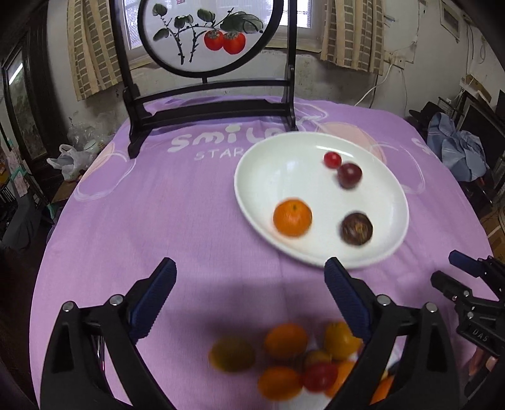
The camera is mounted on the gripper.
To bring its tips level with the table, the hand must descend 8 cm.
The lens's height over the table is 20 cm.
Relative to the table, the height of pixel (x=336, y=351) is 3 cm.
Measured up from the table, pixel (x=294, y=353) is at 2 cm.
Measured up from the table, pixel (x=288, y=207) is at 4 cm.
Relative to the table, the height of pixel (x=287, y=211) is 4 cm.
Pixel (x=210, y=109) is 4 cm above the table.
